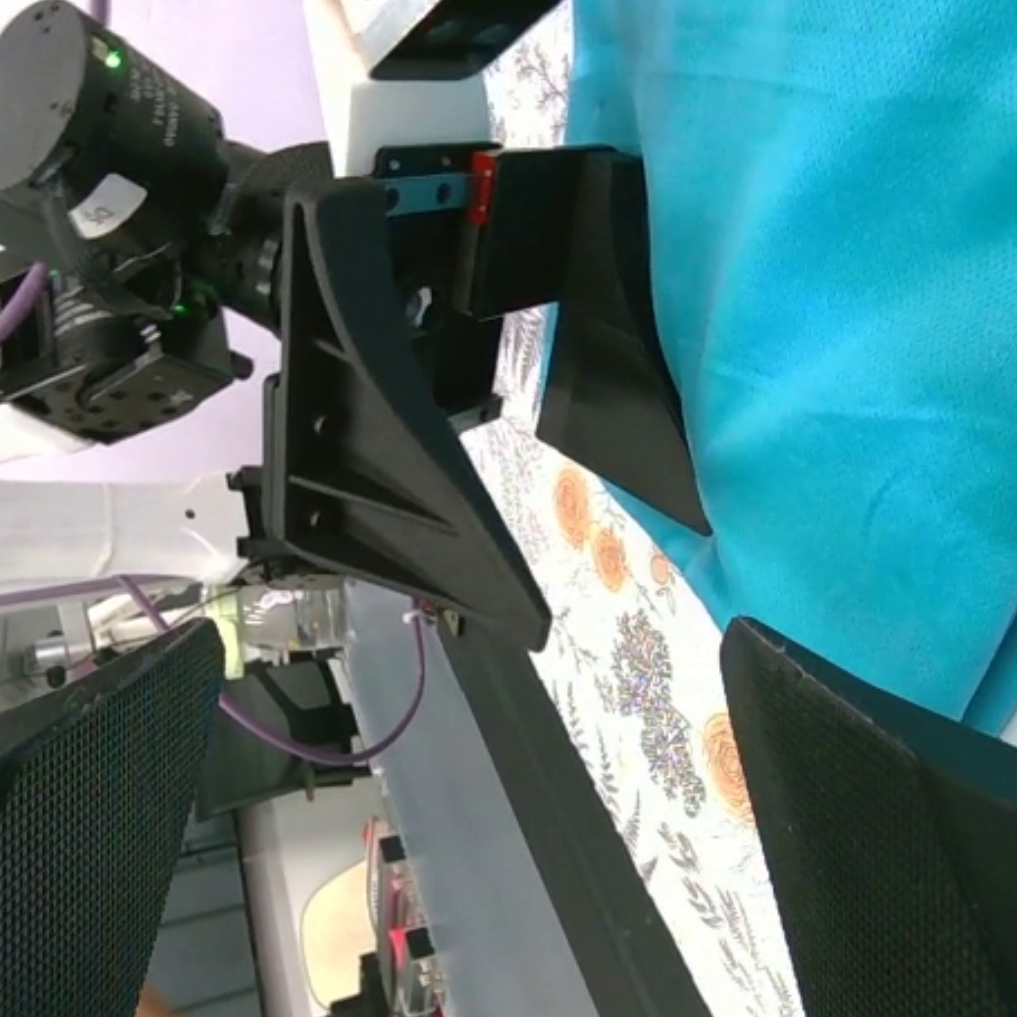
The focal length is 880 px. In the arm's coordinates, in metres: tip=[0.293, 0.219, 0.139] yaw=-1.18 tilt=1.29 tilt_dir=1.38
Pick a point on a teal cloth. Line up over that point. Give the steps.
Teal cloth: pixel (922, 179)
Spot straight below the gripper: (937, 561)
Error right in the image ~ -0.019 m
Error up in the image ~ 0.076 m
Image right, in the arm's axes = (cos(yaw), sin(yaw)) = (cos(-1.18), sin(-1.18)) = (0.381, -0.925)
Image up, in the arm's axes = (-sin(yaw), cos(yaw)) = (0.925, 0.381)
Move = error right * image right + error up * image up = -0.019 * (0.381, -0.925) + 0.076 * (0.925, 0.381) = (0.063, 0.047) m
New position = tip + move = (0.293, 0.219) + (0.063, 0.047) = (0.356, 0.266) m
Length of the move = sqrt(0.063**2 + 0.047**2) = 0.079 m
Already lined up (within 0.02 m)? 0.079 >= 0.02, so no
